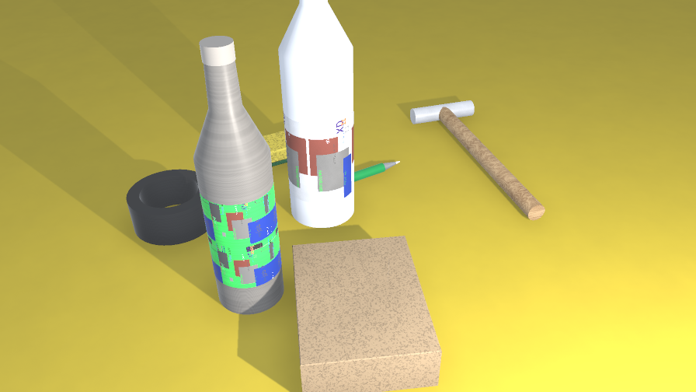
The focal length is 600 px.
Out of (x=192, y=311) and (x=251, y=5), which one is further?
(x=251, y=5)

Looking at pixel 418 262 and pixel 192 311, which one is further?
pixel 418 262

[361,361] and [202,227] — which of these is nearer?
[361,361]

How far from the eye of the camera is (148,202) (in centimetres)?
81.6

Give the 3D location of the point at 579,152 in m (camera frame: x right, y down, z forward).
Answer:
(0.368, -0.069, 0.953)

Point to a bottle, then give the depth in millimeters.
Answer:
(237, 190), 576 millimeters

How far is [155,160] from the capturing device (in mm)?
949

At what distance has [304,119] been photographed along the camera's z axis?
2.331 feet

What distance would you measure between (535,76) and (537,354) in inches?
28.75

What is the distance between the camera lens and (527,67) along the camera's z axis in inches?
48.84

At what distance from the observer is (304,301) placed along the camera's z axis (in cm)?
61.5

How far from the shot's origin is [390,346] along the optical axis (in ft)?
1.850

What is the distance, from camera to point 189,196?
838 millimetres

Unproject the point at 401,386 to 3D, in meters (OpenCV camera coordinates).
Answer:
(0.052, 0.184, 0.581)

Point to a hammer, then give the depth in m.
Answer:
(479,152), 0.914 m

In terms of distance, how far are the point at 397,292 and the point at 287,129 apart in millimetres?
252

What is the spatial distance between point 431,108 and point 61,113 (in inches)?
26.29

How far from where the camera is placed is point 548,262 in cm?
73.6

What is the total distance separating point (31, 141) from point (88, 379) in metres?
0.560

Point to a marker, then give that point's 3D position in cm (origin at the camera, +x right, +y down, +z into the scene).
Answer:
[373, 170], at (3.8, -3.8, 89.5)
